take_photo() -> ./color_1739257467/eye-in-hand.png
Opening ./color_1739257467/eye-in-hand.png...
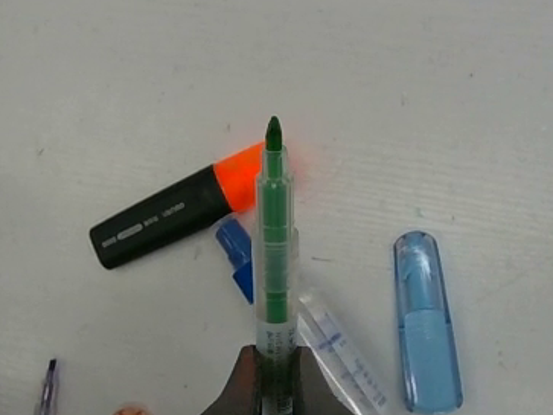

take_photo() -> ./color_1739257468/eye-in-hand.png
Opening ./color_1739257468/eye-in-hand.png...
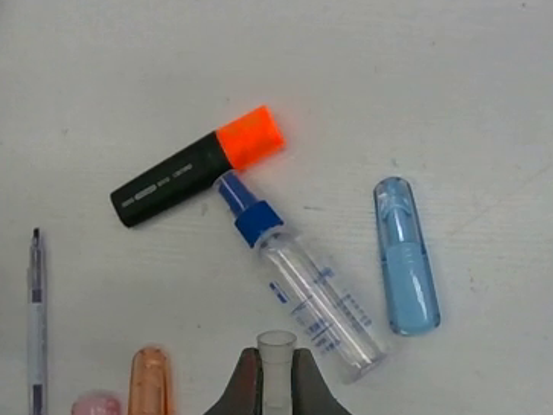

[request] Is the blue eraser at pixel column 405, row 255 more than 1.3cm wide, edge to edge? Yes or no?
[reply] yes
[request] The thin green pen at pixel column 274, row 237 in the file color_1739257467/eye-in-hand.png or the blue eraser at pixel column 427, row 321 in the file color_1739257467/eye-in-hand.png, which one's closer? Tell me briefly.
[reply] The thin green pen, it seems.
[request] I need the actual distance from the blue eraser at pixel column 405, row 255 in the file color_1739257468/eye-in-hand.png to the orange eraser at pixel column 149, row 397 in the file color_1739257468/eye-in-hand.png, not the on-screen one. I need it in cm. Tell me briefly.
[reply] approx 16.2cm
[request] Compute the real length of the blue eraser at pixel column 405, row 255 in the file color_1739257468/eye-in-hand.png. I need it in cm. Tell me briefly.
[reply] Somewhere around 8.6cm.
